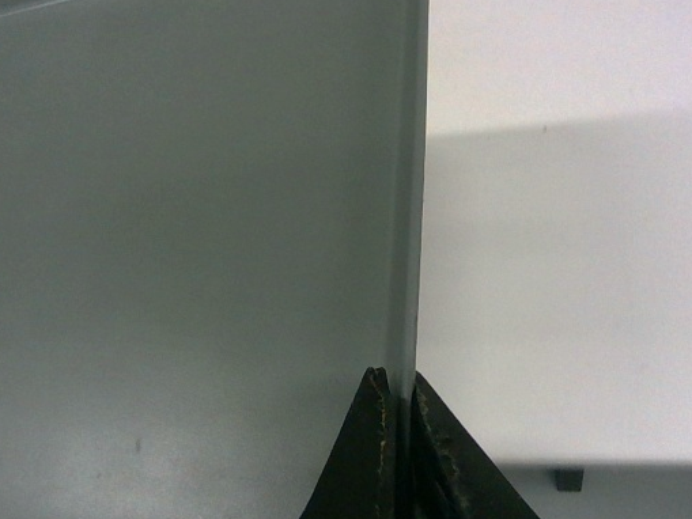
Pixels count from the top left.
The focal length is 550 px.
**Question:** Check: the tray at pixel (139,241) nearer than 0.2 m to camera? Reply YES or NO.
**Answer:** YES

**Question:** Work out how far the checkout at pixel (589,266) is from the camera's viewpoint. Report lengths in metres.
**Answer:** 0.258 m

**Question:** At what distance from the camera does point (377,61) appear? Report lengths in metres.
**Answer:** 0.151 m

